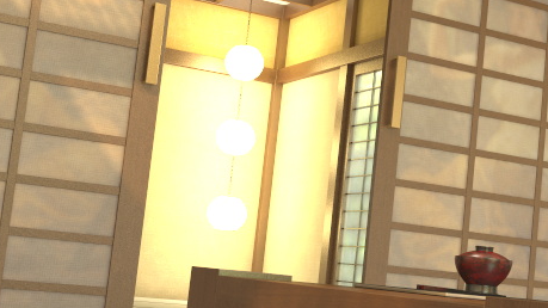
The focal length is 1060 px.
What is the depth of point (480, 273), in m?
1.774
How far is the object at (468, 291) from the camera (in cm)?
193.3
